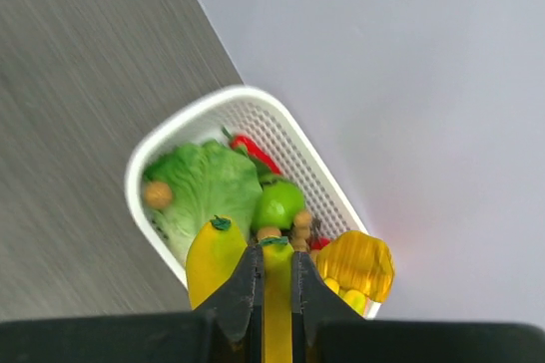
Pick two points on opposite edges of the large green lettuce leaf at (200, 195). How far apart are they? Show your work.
True size ≈ 12.0 cm
Endpoints: (154, 218), (255, 170)
Size in pixels = √((255 − 154)² + (218 − 170)²) = 112 px
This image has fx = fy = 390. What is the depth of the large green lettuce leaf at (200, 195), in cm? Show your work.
Depth = focal length × true size / size in pixels = 390 × 12.0 / 112 = 41.8 cm
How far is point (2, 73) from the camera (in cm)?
40.1
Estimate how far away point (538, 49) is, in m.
0.308
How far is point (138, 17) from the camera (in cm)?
49.4
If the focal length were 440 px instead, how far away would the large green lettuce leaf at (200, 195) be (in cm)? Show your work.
Depth = focal length × true size / size in pixels = 440 × 12.0 / 112 = 47.1 cm
